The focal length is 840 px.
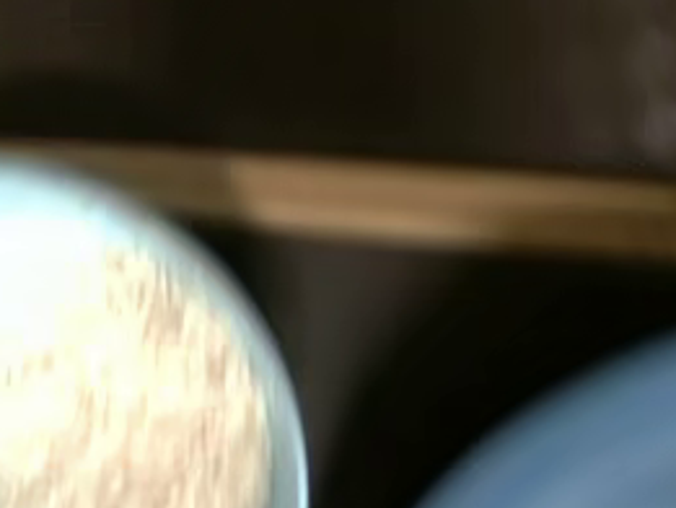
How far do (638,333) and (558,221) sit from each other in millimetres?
32

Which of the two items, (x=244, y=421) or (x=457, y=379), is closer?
(x=244, y=421)

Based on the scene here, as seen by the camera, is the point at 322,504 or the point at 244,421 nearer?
the point at 244,421

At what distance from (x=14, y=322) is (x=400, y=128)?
0.321ft

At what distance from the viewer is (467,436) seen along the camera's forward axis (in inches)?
7.74

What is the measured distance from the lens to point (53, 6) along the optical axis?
194mm

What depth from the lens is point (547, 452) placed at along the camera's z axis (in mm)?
154

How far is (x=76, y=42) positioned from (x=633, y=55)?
0.421 feet

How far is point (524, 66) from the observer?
19.5 centimetres

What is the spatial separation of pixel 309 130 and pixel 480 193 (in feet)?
0.14

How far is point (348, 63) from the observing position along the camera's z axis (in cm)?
19.4

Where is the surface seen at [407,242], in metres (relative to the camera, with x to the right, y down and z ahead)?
(0.016, -0.003, 0.195)

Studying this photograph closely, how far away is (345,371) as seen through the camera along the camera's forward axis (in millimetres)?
196

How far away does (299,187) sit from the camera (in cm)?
19.3

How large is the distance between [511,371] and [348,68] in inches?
3.13

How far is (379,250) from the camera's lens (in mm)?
195

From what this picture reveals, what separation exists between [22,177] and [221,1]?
6.9cm

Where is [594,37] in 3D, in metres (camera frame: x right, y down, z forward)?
(0.059, -0.049, 0.195)

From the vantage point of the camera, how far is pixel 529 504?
179 mm

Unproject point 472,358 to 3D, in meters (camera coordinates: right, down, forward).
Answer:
(0.031, 0.024, 0.196)
